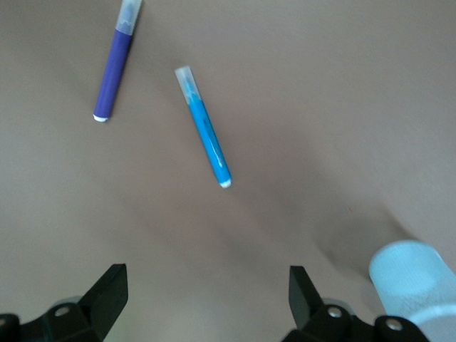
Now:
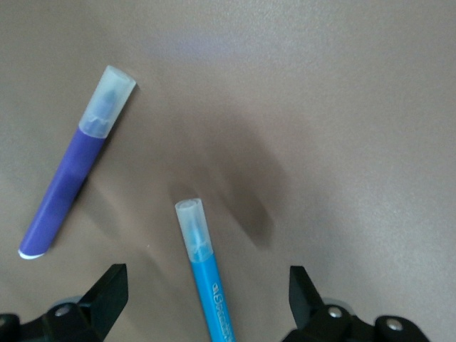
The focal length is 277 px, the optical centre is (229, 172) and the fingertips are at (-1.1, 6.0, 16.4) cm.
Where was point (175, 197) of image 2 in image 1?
[174, 67]
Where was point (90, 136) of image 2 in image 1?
[123, 33]
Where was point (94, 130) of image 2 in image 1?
[124, 29]
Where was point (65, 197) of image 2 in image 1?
[115, 75]
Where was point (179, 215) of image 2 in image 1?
[177, 76]
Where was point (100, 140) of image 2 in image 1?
[129, 36]
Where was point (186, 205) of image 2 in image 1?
[180, 69]
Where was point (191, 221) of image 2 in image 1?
[184, 79]
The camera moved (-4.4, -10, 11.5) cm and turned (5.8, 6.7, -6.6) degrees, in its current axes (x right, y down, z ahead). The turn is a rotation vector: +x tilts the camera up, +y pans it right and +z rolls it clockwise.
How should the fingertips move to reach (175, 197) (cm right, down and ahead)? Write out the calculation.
In image 1: (174, 67)
Lens distortion: small
Corrected for the turn = (174, 67) rotated by (-5.8, -6.7, 6.6) degrees = (153, 88)
Shift in y = 88 - 197 = -109 px
Pixels from centre = 88 - 172 = -84 px
Depth = (focal length · move down - pixels from centre · move ahead) / shift = (277 · (-10) - (-84) · 11.5) / (-109) = (-2770 - (-966)) / (-109) = -1804 / (-109) = 16.6 cm
Right of the camera = (x - centre x) · depth / focal length = (175 - 229) · 16.6 / 277 = -3.2 cm
Down from the camera = (y - centre y) · depth / focal length = (197 - 172) · 16.6 / 277 = 1.5 cm
Offset = (right, down, depth) - fingertips = (-3.2, 1.5, 16.6) - (-1.1, 6.0, 16.4) = (-2.1, -4.5, 0.2) cm
Would closing now pinch that exact spot? no
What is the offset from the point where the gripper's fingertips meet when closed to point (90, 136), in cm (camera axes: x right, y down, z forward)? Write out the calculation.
In image 1: (123, 33)
Lens distortion: small
Corrected for the turn = (123, 33) rotated by (-5.8, -6.7, 6.6) degrees = (106, 48)
Shift in y = 48 - 136 = -88 px
Pixels from centre = 48 - 172 = -124 px
Depth = (focal length · move down - pixels from centre · move ahead) / shift = (277 · (-10) - (-124) · 11.5) / (-88) = (-2770 - (-1426)) / (-88) = -1344 / (-88) = 15.3 cm
Right of the camera = (x - centre x) · depth / focal length = (90 - 229) · 15.3 / 277 = -7.7 cm
Down from the camera = (y - centre y) · depth / focal length = (136 - 172) · 15.3 / 277 = -2.0 cm
Offset = (right, down, depth) - fingertips = (-7.7, -2.0, 15.3) - (-1.1, 6.0, 16.4) = (-6.6, -8.0, -1.1) cm
Would closing now pinch that exact spot? no
